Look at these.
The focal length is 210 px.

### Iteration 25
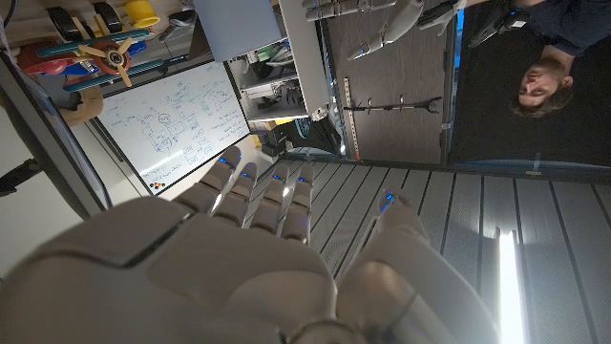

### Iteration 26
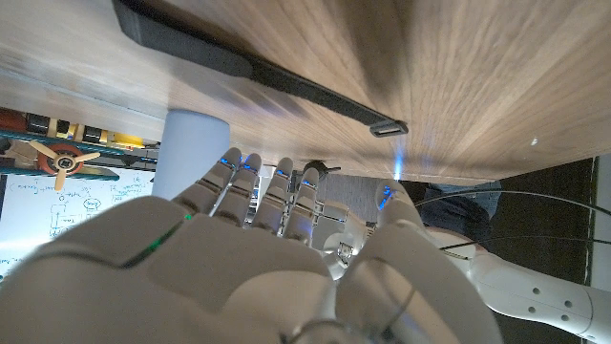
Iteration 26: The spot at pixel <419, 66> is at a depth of 10cm.
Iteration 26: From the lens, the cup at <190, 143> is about 22cm away.
